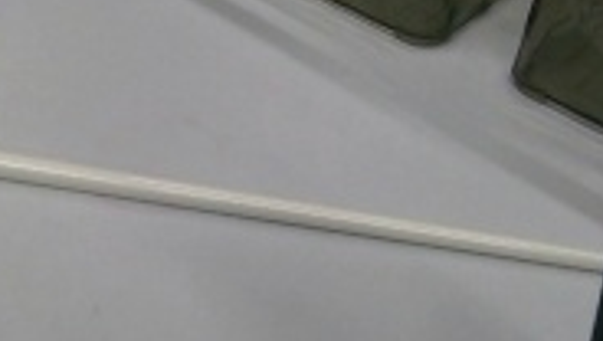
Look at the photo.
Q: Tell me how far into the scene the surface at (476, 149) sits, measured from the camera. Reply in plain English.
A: The surface at (476, 149) lies at roughly 0.211 m from the camera.
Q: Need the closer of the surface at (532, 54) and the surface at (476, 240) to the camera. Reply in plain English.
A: When the surface at (532, 54) and the surface at (476, 240) are compared by distance to the camera, the closer is the surface at (476, 240).
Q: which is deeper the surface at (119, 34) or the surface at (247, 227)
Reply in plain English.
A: Looking at the surface at (119, 34) and the surface at (247, 227), the one further back is the surface at (119, 34).
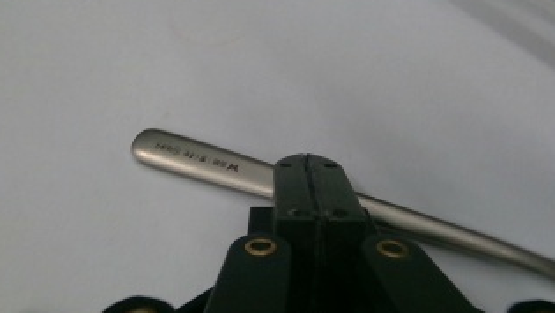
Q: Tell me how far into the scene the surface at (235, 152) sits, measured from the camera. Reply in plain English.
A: The surface at (235, 152) lies at roughly 0.124 m from the camera.
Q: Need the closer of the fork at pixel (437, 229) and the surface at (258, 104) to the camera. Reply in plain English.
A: When the fork at pixel (437, 229) and the surface at (258, 104) are compared by distance to the camera, the closer is the fork at pixel (437, 229).
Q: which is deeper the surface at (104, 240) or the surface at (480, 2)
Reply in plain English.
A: Looking at the surface at (104, 240) and the surface at (480, 2), the one further back is the surface at (480, 2).
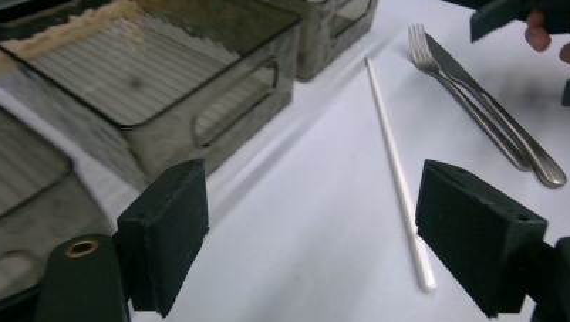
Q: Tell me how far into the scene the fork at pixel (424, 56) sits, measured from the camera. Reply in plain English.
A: The fork at pixel (424, 56) lies at roughly 0.330 m from the camera.
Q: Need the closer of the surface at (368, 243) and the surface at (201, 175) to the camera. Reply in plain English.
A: When the surface at (368, 243) and the surface at (201, 175) are compared by distance to the camera, the closer is the surface at (201, 175).
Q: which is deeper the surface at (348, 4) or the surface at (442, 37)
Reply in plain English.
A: Looking at the surface at (348, 4) and the surface at (442, 37), the one further back is the surface at (442, 37).
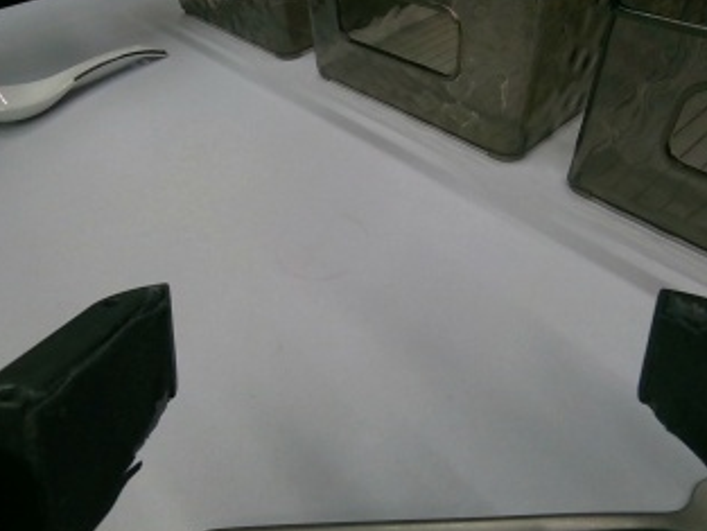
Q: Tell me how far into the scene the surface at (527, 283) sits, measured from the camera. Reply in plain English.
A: The surface at (527, 283) lies at roughly 0.181 m from the camera.
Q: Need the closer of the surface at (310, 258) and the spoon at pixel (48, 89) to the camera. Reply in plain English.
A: When the surface at (310, 258) and the spoon at pixel (48, 89) are compared by distance to the camera, the closer is the surface at (310, 258).
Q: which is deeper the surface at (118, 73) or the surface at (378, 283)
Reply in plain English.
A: Looking at the surface at (118, 73) and the surface at (378, 283), the one further back is the surface at (118, 73).
